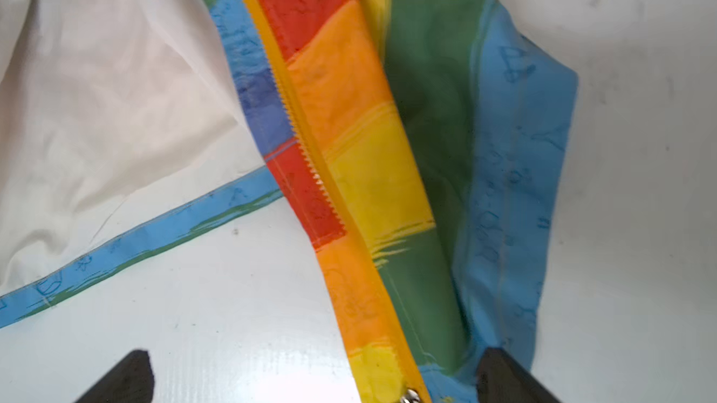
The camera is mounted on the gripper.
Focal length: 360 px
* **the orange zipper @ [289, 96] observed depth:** 20.7 centimeters
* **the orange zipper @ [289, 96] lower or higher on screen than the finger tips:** higher
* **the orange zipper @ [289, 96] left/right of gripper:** left
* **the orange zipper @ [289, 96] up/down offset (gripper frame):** 2.7 centimeters up
